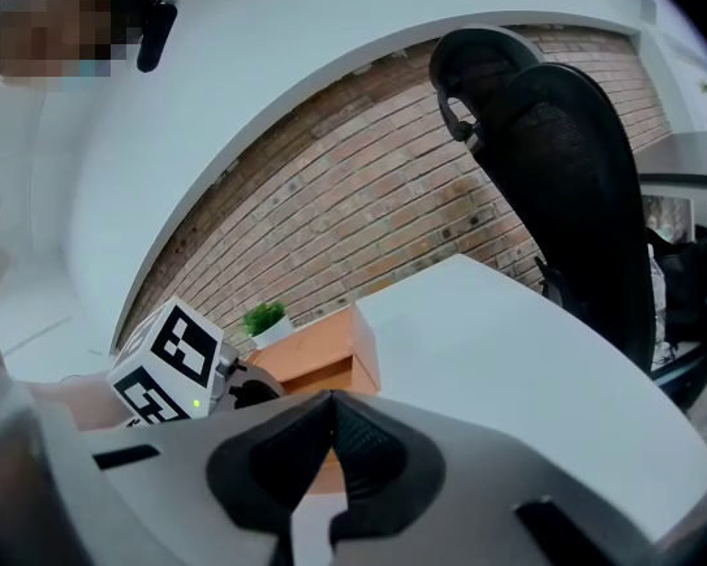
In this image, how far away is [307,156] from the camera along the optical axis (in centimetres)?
63.6

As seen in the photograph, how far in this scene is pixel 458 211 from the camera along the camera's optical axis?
0.627 metres

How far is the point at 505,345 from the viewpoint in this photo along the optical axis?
0.631 ft

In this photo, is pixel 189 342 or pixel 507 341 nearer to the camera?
pixel 189 342

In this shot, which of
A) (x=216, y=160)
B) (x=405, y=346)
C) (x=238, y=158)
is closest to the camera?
(x=405, y=346)

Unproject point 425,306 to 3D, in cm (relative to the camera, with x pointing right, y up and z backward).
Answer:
(14.1, -4.5, -37.8)

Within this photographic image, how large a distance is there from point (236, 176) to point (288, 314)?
0.637 meters

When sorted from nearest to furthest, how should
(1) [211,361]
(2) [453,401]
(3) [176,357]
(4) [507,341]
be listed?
1. (3) [176,357]
2. (1) [211,361]
3. (2) [453,401]
4. (4) [507,341]

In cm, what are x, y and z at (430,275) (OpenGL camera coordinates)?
(20.4, 2.2, -51.3)

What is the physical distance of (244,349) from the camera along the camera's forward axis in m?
0.944

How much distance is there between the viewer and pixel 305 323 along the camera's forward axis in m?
0.835

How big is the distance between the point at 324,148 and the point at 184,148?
56.8cm

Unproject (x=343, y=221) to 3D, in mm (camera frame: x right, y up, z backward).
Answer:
(-35, 219, -691)

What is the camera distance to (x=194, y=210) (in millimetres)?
748

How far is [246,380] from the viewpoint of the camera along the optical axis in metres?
0.184

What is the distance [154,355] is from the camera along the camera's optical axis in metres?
0.084

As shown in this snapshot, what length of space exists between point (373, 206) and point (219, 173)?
0.622 m

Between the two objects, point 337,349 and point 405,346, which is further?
point 405,346

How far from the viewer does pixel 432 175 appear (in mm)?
607

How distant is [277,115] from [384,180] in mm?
436

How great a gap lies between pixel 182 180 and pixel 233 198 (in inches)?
8.86

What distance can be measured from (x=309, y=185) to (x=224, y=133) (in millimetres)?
361

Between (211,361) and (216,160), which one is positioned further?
(216,160)
